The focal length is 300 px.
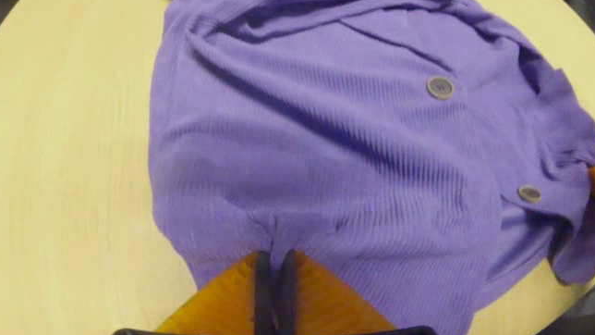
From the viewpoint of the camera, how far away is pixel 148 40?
0.764 ft

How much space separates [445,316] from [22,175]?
34.5 cm

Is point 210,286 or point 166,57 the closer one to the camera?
point 210,286

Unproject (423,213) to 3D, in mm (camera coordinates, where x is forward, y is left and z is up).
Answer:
(173, -79, -34)

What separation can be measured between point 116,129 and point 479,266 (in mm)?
285

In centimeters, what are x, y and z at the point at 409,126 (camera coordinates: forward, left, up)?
(19.9, -8.1, 3.2)

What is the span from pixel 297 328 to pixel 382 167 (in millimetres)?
128

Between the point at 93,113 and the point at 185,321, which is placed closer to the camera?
the point at 185,321

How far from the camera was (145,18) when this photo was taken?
0.810ft

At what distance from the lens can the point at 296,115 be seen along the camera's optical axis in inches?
7.57

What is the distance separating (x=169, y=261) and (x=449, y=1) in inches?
15.09

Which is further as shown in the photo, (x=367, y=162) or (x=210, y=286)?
(x=367, y=162)

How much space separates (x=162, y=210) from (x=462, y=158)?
0.665 feet

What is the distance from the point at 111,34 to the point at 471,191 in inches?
14.42

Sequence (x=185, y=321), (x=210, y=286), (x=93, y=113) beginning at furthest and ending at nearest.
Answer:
1. (x=93, y=113)
2. (x=210, y=286)
3. (x=185, y=321)

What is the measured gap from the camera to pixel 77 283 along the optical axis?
0.492 ft

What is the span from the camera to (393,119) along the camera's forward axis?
20.0 cm

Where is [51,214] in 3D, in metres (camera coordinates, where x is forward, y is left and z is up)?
(0.166, 0.186, -0.048)

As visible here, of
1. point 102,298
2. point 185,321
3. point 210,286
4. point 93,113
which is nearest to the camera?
point 185,321

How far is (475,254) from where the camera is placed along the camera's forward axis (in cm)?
16.2

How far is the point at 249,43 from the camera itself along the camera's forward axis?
8.84 inches

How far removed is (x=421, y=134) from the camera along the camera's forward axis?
19.5 centimetres

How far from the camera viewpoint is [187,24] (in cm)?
20.8
